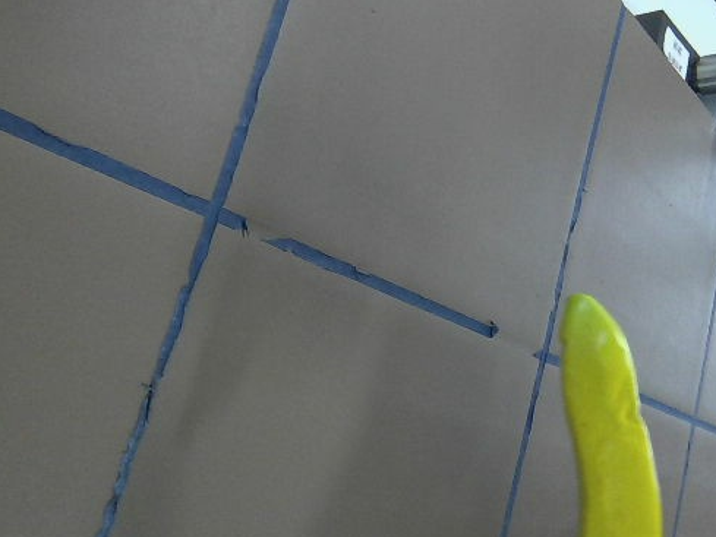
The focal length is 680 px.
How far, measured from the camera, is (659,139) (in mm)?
825

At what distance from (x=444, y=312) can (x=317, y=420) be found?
0.495ft

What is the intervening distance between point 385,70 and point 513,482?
0.398m

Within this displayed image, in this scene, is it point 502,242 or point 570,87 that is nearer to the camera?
point 502,242

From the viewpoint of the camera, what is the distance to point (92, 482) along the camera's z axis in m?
0.373

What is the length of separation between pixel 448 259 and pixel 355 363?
0.420 feet

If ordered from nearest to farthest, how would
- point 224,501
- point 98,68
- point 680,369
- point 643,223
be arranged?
point 98,68 → point 224,501 → point 643,223 → point 680,369

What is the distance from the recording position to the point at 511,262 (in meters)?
0.629

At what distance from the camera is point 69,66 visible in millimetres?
350

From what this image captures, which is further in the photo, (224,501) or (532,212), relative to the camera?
(532,212)

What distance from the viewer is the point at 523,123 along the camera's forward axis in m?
0.630

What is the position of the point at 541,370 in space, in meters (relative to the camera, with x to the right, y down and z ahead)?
(0.179, 0.100, 0.674)

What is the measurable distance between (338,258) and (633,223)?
0.454 metres

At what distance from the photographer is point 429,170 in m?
0.545

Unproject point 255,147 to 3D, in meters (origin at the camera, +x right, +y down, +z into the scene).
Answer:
(-0.065, -0.078, 0.432)

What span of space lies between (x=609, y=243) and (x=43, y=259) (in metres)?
0.600

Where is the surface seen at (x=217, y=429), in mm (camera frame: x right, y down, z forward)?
(-87, 100, 425)

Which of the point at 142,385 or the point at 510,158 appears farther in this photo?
the point at 510,158

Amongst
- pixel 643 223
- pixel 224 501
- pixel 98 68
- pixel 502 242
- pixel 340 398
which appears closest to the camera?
pixel 98 68

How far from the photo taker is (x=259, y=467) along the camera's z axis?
449 millimetres

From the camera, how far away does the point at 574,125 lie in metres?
0.692

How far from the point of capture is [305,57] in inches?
17.87

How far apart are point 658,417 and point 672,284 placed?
0.553 feet
